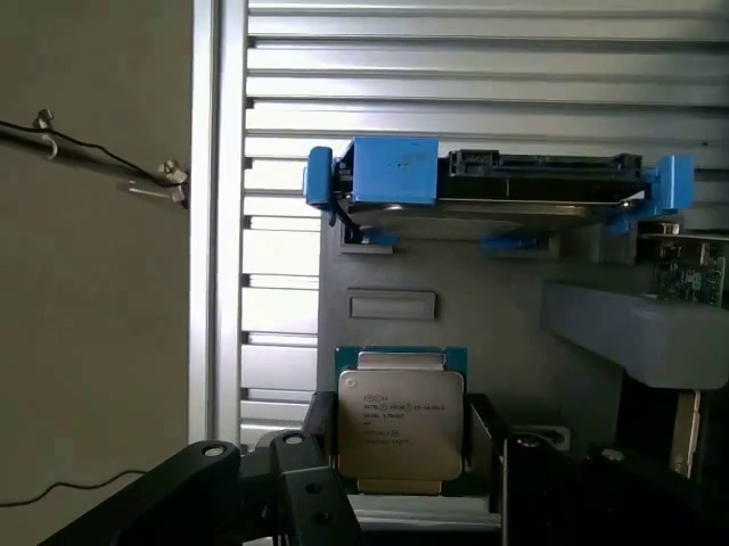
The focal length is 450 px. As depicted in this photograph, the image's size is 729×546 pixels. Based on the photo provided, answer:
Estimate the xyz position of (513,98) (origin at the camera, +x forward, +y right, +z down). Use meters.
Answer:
(0.289, 0.097, -0.117)

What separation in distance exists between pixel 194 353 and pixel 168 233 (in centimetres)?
92.2

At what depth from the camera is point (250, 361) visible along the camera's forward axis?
0.995 feet

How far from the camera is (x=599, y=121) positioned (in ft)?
0.94

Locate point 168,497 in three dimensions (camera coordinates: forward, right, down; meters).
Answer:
(0.083, -0.036, 0.041)

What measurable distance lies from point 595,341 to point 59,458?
1428mm

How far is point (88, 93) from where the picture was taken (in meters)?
1.12

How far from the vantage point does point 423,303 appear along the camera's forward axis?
10.93 inches

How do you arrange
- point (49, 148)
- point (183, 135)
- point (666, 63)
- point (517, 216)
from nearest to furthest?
point (517, 216) < point (666, 63) < point (49, 148) < point (183, 135)

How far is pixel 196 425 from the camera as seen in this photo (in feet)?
1.00

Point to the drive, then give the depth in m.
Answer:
[537,189], 0.138 m

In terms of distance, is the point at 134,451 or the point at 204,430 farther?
the point at 134,451

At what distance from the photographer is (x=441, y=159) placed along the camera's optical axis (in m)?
0.14

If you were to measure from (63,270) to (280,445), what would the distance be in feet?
4.27

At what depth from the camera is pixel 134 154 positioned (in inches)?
44.08

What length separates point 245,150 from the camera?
29.7 cm

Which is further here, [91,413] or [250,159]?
[91,413]

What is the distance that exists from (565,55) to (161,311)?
1.10 metres
